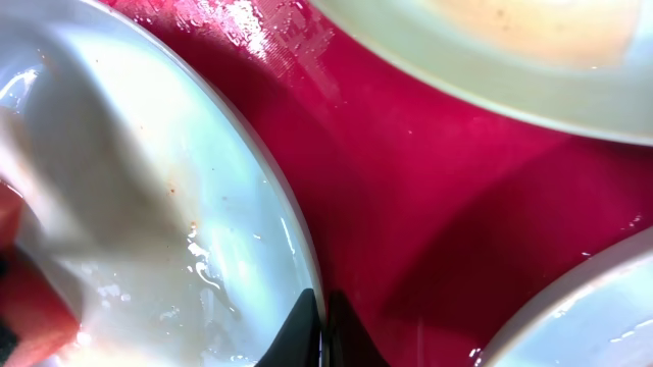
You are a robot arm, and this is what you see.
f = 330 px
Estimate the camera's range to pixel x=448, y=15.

About 7.0 cm

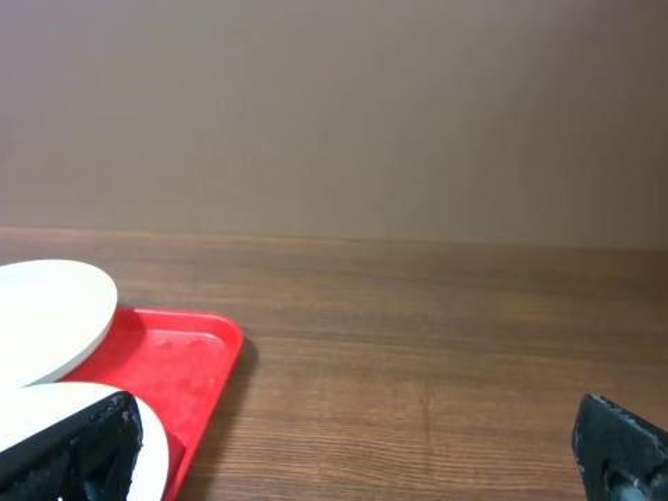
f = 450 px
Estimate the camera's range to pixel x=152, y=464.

About 27.9 cm

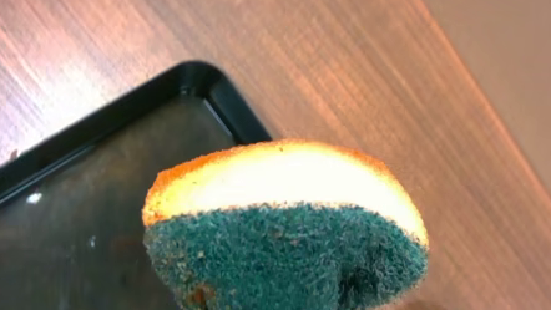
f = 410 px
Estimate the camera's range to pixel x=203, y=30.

About 33.8 cm

